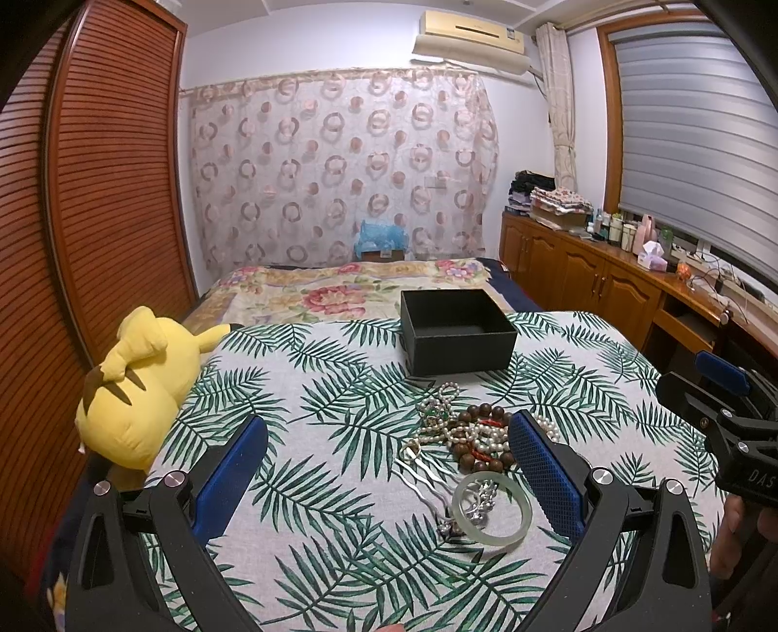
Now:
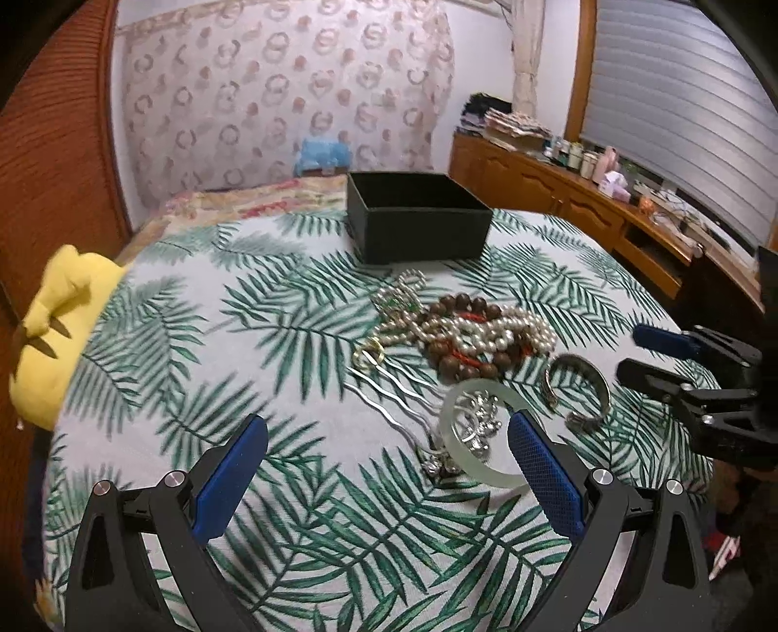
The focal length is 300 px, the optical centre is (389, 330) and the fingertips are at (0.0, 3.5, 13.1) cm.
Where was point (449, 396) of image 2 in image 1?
[463, 481]
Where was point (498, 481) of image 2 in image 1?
[490, 541]
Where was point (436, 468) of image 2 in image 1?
[446, 529]
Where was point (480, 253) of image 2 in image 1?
[508, 363]
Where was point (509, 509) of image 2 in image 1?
[496, 561]
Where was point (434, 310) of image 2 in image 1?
[461, 418]
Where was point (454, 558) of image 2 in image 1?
[450, 589]
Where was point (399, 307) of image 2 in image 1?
[435, 415]
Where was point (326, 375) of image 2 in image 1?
[379, 463]
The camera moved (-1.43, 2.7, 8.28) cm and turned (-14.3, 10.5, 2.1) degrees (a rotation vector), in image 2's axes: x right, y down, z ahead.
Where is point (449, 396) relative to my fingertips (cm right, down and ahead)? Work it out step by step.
Match in image 1: (463, 481)
Lens distortion: too large to triangulate
Estimated depth ≈ 16.5 cm
Right of the camera = (x - centre x) * depth / focal length = (449 - 389) * 16.5 / 300 = 3.3 cm
Down from the camera = (y - centre y) * depth / focal length = (396 - 330) * 16.5 / 300 = 3.6 cm
Offset = (right, down, depth) - fingertips = (3.3, 3.6, 16.5) - (0.0, 3.5, 13.1) = (3.3, 0.1, 3.4) cm
Between the fingers? no
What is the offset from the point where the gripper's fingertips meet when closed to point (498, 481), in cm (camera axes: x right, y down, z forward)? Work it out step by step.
Match in image 1: (490, 541)
Lens distortion: too large to triangulate
Estimated depth ≈ 13.1 cm
Right of the camera ≈ 5.5 cm
Down from the camera ≈ 7.6 cm
Offset = (right, down, depth) - fingertips = (5.5, 7.6, 13.1) - (0.0, 3.5, 13.1) = (5.5, 4.1, 0.0) cm
Between the fingers? no
